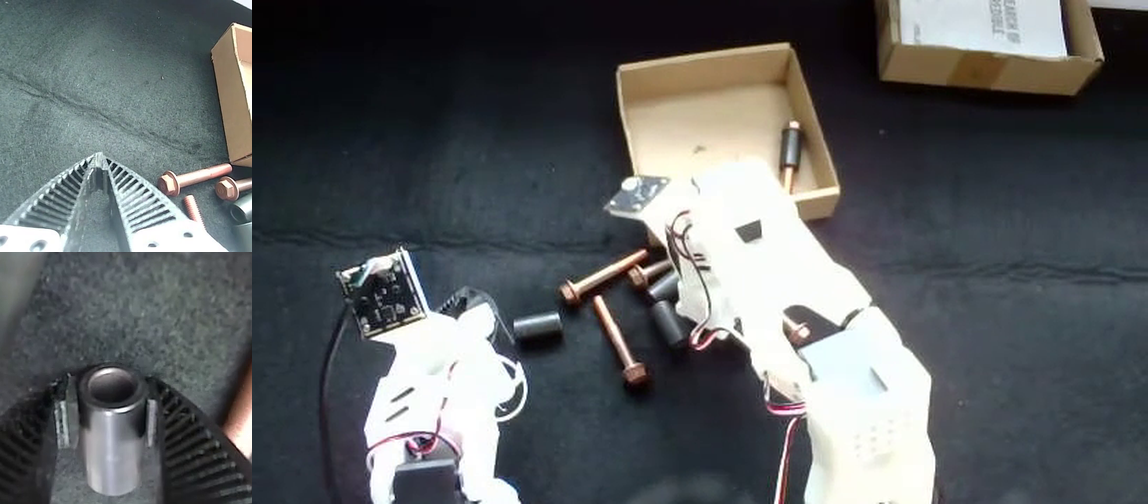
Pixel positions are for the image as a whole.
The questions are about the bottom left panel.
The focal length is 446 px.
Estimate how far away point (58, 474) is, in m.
0.161
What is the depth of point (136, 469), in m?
0.130
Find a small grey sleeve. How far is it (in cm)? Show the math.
Pixel: (107, 432)
Endpoints: (81, 429), (145, 429)
Apparent size = 145 - 81 = 64 px
True size ~ 1.7 cm
Depth = focal length * true size / apparent size = 446 * 1.7 / 64 = 11.8 cm
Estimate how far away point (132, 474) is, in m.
0.130
